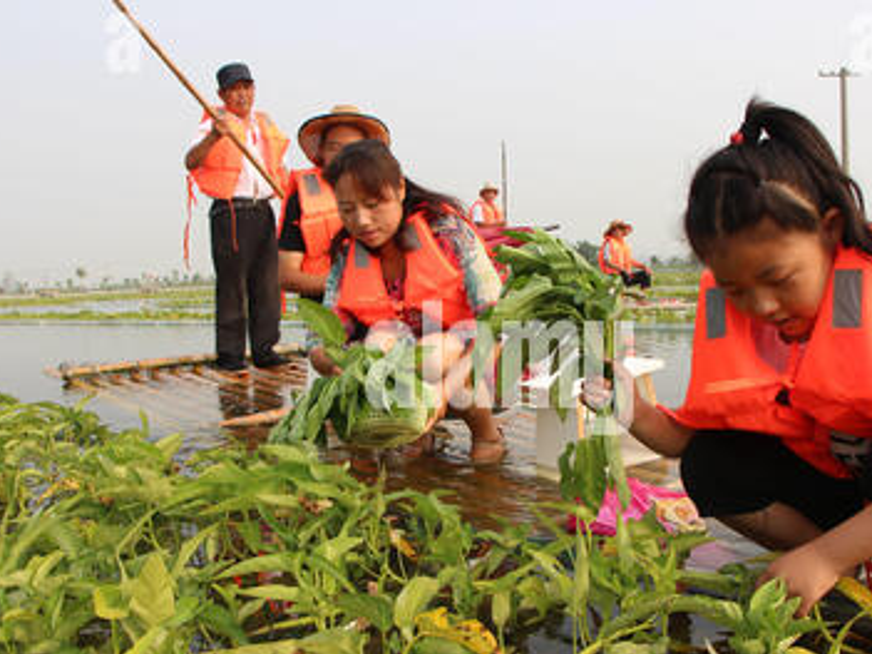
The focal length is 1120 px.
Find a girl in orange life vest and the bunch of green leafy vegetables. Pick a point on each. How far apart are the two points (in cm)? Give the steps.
Girl in orange life vest: pixel (826, 379), depth ~ 193.0 cm
Bunch of green leafy vegetables: pixel (592, 319), depth ~ 197.9 cm
Offset across the image ~ 41.3 cm
Depth offset = 197.9 - 193.0 = 4.9 cm
Total distance = sqrt(offset across the image**2 + depth offset**2) = sqrt(41.3**2 + 4.9**2) = 41.6 cm
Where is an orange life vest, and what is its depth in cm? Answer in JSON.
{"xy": [858, 354], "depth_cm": 186.4}
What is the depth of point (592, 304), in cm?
195.8
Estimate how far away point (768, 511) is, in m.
2.151
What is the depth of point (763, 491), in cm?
214.2
